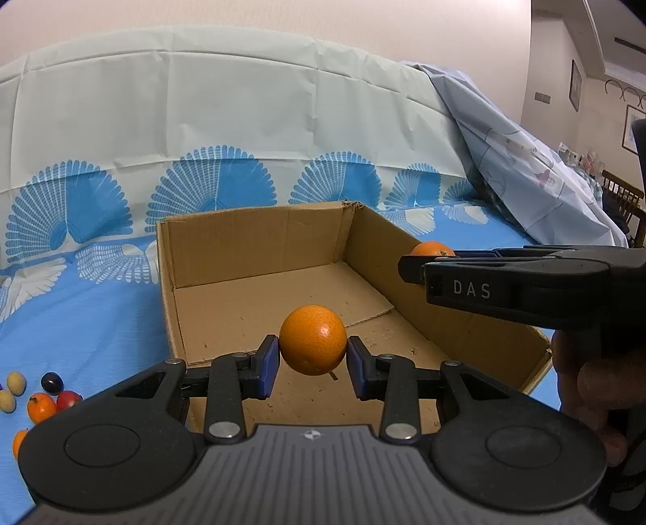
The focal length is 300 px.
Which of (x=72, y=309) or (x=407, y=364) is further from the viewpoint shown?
(x=72, y=309)

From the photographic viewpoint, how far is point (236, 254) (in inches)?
15.40

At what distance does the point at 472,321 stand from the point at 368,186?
1.764 feet

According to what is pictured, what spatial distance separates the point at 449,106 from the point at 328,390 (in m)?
0.971

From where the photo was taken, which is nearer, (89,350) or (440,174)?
(89,350)

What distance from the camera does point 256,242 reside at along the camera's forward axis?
1.295 ft

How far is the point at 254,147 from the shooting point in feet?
1.856

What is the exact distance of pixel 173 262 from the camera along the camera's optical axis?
0.350m

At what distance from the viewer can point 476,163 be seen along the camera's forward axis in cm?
95.1

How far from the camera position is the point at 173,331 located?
0.610 ft

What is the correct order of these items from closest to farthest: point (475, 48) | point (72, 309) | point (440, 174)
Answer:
point (72, 309) < point (440, 174) < point (475, 48)

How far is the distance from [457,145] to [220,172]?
0.804m

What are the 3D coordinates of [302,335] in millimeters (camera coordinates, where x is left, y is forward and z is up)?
(6, 143, -31)

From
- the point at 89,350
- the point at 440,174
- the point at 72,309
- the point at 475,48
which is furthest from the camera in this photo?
the point at 475,48

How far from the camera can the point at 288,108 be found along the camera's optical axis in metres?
0.575

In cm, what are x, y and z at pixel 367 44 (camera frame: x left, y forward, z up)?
(-16.5, 73.4, 70.8)

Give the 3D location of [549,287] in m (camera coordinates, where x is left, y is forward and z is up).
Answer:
(-0.080, 0.079, -0.006)

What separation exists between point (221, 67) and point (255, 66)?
0.237ft

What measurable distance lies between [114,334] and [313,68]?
0.646 m

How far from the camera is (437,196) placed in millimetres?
930

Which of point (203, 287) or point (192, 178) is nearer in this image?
point (203, 287)

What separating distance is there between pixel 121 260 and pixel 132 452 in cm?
51.1

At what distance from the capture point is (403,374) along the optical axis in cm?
8.9
